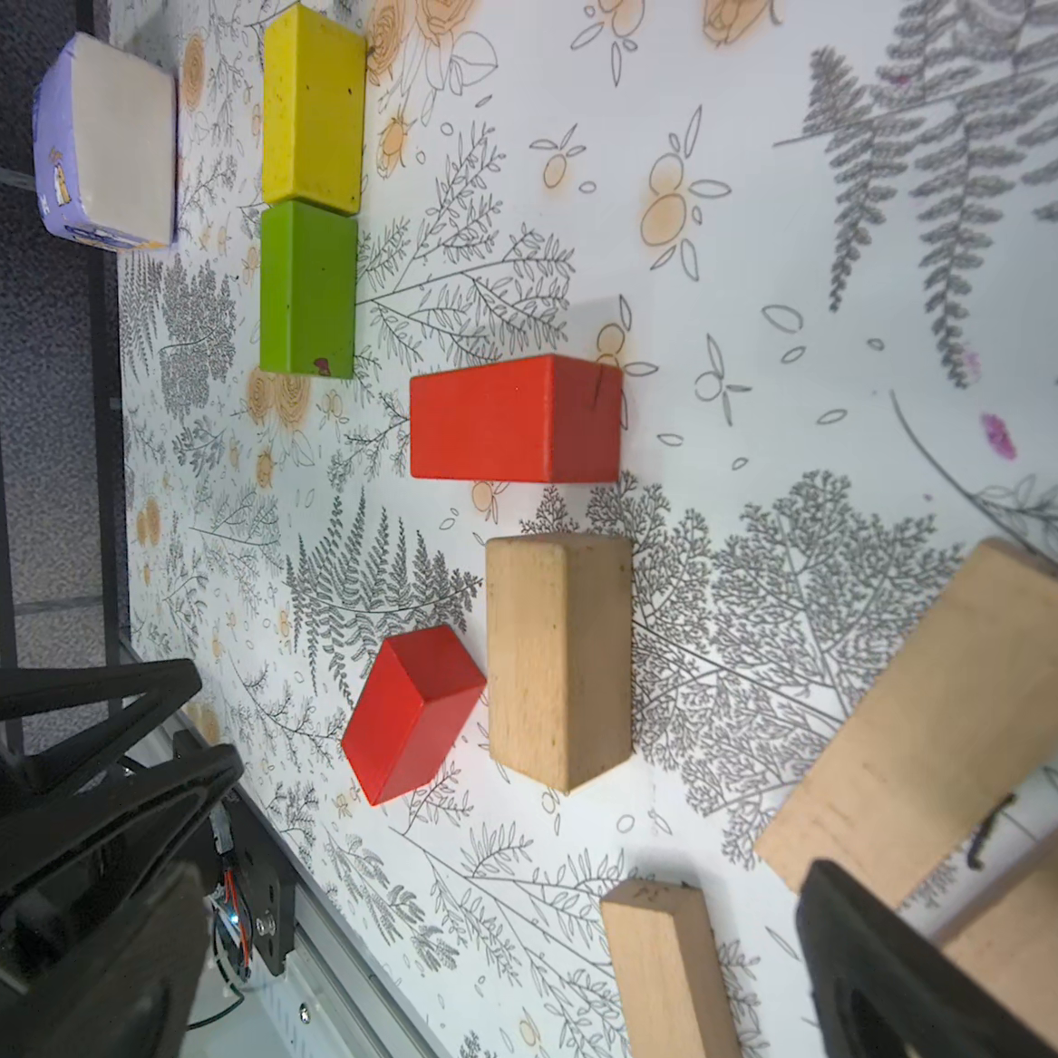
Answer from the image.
| width across the green block at 306,236 | 3.8cm |
| grip width for the tan block at 554,576 | 3.9cm |
| sensor-to-red block at 518,421 distance | 15.5cm |
